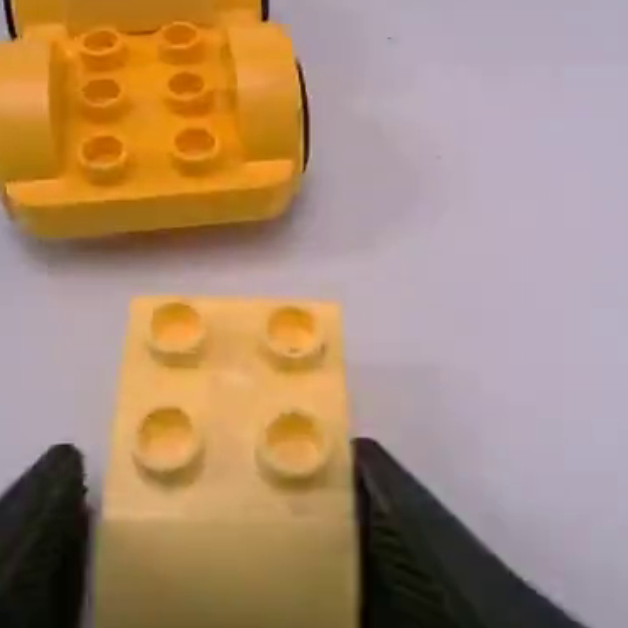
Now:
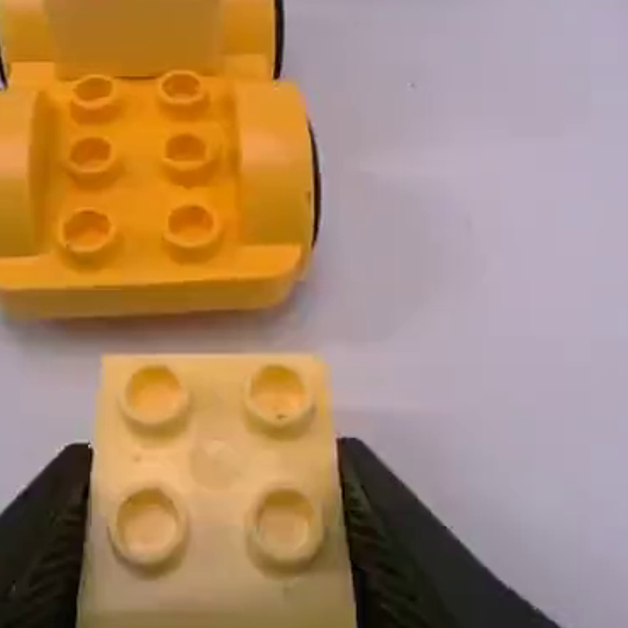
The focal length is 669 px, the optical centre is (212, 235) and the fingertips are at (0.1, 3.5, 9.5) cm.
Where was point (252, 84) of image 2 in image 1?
[242, 27]
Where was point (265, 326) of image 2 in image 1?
[266, 238]
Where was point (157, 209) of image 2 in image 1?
[164, 134]
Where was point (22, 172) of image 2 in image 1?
[43, 104]
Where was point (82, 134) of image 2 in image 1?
[93, 77]
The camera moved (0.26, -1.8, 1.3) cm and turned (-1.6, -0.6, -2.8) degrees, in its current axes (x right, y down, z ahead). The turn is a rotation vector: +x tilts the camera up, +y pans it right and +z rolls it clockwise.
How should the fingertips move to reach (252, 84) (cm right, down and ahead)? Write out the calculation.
Match in image 1: (242, 27)
Lens distortion: small
With the camera's turn undone = (242, 27) rotated by (1.6, 0.6, 2.8) degrees = (260, 8)
Parallax in y = 8 - 84 = -76 px
Pixels from centre = 8 - 235 = -227 px
Depth = (focal length * move down - pixels from centre * move ahead) / parallax = (669 * (-1.8) - (-227) * 1.3) / (-76) = (-1204.2 - (-295.1)) / (-76) = -909.1 / (-76) = 12.0 cm
Right of the camera = (x - centre x) * depth / focal length = (252 - 212) * 12.0 / 669 = 0.7 cm
Down from the camera = (y - centre y) * depth / focal length = (84 - 235) * 12.0 / 669 = -2.7 cm
From the fingertips = (right, down, depth) - fingertips = (0.7, -2.7, 12.0) - (0.1, 3.5, 9.5) = (0.6, -6.2, 2.5) cm
Between the fingers? no
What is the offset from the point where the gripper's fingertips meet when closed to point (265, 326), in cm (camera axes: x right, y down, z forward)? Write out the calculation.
Match in image 1: (266, 238)
Lens distortion: small
With the camera's turn undone = (266, 238) rotated by (1.6, 0.6, 2.8) degrees = (273, 222)
Parallax in y = 222 - 326 = -104 px
Pixels from centre = 222 - 235 = -13 px
Depth = (focal length * move down - pixels from centre * move ahead) / parallax = (669 * (-1.8) - (-13) * 1.3) / (-104) = (-1204.2 - (-16.9)) / (-104) = -1187.3 / (-104) = 11.4 cm
Right of the camera = (x - centre x) * depth / focal length = (265 - 212) * 11.4 / 669 = 0.9 cm
Down from the camera = (y - centre y) * depth / focal length = (326 - 235) * 11.4 / 669 = 1.6 cm
From the fingertips = (right, down, depth) - fingertips = (0.9, 1.6, 11.4) - (0.1, 3.5, 9.5) = (0.8, -1.9, 1.9) cm
Between the fingers? no
